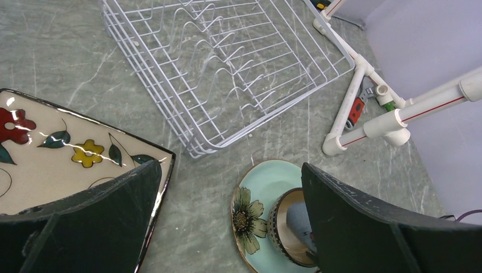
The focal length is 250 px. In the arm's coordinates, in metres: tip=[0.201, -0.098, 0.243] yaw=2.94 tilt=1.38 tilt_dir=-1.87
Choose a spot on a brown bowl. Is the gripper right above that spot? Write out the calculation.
Brown bowl: at (290, 247)
Where the gripper would land: (154, 218)
Gap right in the picture ≈ 0.177 m
Gap up in the picture ≈ -0.031 m
Picture right, in the arm's axes = (cos(yaw), sin(yaw)) = (cos(2.94), sin(2.94)) = (-0.980, 0.200)
Picture up, in the arm's axes = (-sin(yaw), cos(yaw)) = (-0.200, -0.980)
Move = gap right · picture right + gap up · picture up = 0.177 · (-0.980, 0.200) + (-0.031) · (-0.200, -0.980) = (-0.167, 0.066) m
Target = tip + move = (0.201, -0.098) + (-0.167, 0.066) = (0.034, -0.032) m
Distance to move = √((-0.167)² + 0.066²) = 0.180 m
Lined up (within 0.02 m)? 0.180 ≥ 0.02, so no
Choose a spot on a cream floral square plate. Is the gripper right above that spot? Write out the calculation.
Cream floral square plate: at (66, 153)
Where the gripper would land: (154, 218)
Gap right in the picture ≈ -0.119 m
Gap up in the picture ≈ 0.060 m
Picture right, in the arm's axes = (cos(yaw), sin(yaw)) = (cos(2.94), sin(2.94)) = (-0.980, 0.200)
Picture up, in the arm's axes = (-sin(yaw), cos(yaw)) = (-0.200, -0.980)
Move = gap right · picture right + gap up · picture up = -0.119 · (-0.980, 0.200) + 0.060 · (-0.200, -0.980) = (0.105, -0.083) m
Target = tip + move = (0.201, -0.098) + (0.105, -0.083) = (0.306, -0.181) m
Distance to move = √(0.105² + (-0.083)²) = 0.134 m
Lined up (within 0.02 m)? 0.134 ≥ 0.02, so no
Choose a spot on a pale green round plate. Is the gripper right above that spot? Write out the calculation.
Pale green round plate: at (273, 176)
Where the gripper would land: (154, 218)
Gap right in the picture ≈ 0.190 m
Gap up in the picture ≈ 0.088 m
Picture right, in the arm's axes = (cos(yaw), sin(yaw)) = (cos(2.94), sin(2.94)) = (-0.980, 0.200)
Picture up, in the arm's axes = (-sin(yaw), cos(yaw)) = (-0.200, -0.980)
Move = gap right · picture right + gap up · picture up = 0.190 · (-0.980, 0.200) + 0.088 · (-0.200, -0.980) = (-0.204, -0.048) m
Target = tip + move = (0.201, -0.098) + (-0.204, -0.048) = (-0.003, -0.146) m
Distance to move = √((-0.204)² + (-0.048)²) = 0.210 m
Lined up (within 0.02 m)? 0.210 ≥ 0.02, so no
